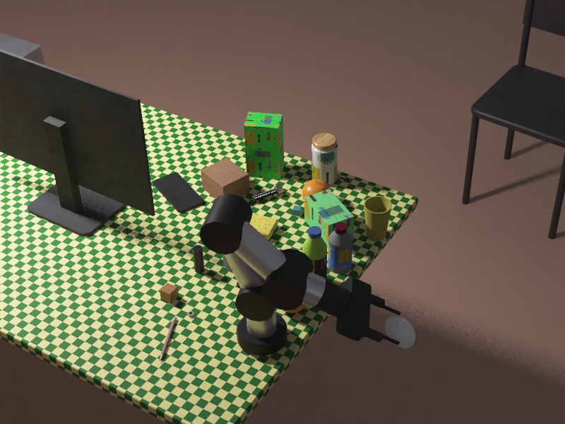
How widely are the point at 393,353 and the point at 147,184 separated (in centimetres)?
137.4

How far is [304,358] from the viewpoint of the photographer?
3.375m

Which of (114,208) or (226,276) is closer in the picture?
(226,276)

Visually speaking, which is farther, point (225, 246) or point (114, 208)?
point (114, 208)

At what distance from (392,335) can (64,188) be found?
965 millimetres

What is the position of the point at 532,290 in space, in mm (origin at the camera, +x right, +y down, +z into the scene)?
(925, 288, 3614)

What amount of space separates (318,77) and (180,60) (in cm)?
72.3

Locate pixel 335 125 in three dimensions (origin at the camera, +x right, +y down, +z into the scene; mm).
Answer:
(241, -396, 4480)

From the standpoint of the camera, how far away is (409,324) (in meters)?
2.077

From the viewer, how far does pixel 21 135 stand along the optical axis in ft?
8.301

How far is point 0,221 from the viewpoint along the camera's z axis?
8.327 feet

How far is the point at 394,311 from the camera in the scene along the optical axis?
82.33 inches

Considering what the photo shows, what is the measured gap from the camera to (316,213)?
7.955 ft

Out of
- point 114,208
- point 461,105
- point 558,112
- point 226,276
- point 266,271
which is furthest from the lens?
point 461,105

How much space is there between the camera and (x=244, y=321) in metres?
2.190

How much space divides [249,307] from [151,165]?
780mm

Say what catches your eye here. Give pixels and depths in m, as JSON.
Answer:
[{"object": "monitor", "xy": [75, 143], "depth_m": 2.418}, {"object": "bolt", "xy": [268, 193], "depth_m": 2.578}]

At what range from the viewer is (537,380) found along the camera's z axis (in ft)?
10.750
